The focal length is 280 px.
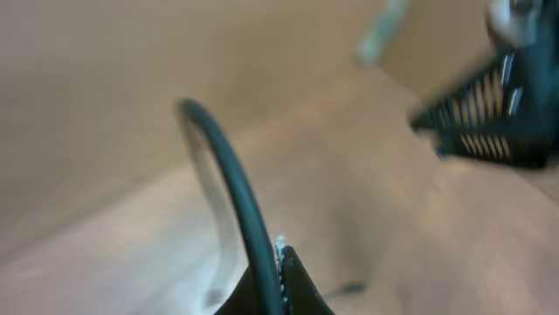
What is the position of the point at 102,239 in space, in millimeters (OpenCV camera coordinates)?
(-269, 122, 425)

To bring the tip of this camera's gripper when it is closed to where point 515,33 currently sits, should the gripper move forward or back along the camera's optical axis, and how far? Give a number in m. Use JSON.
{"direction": "forward", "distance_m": 0.118}

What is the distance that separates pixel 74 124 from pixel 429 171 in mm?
711

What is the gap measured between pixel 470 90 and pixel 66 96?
0.364 metres

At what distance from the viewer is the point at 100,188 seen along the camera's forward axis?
0.413 meters

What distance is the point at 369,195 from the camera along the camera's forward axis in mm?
604

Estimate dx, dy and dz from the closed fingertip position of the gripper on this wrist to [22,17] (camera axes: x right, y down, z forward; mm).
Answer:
(-199, -142, 123)

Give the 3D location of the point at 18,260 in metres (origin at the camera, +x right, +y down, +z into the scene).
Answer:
(-0.357, 0.139, 0.384)

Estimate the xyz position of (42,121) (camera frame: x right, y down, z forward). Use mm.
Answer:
(-242, -38, 285)

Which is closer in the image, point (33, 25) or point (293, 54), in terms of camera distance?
point (33, 25)

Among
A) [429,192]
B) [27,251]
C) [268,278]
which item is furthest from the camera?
[429,192]

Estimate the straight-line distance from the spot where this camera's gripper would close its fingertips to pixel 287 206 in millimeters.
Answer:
447

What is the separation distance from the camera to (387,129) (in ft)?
2.442

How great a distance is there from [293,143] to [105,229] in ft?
1.269

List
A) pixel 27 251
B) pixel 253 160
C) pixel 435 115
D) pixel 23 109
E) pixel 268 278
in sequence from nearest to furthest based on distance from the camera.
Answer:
pixel 268 278 → pixel 435 115 → pixel 23 109 → pixel 27 251 → pixel 253 160

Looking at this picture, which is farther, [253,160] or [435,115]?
[253,160]

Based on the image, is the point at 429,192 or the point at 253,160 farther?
the point at 429,192

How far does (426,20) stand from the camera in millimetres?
741

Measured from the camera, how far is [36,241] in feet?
1.289

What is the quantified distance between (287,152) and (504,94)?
44.7 centimetres

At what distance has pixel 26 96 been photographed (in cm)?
25.9

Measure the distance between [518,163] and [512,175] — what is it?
0.690m

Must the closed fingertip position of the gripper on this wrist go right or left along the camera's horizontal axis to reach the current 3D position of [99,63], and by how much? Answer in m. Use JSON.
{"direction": "left", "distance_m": 0.183}

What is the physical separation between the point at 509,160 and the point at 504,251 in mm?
511

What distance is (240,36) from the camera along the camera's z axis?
1.319 ft

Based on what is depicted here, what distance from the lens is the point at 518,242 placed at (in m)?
0.637

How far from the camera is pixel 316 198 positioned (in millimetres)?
565
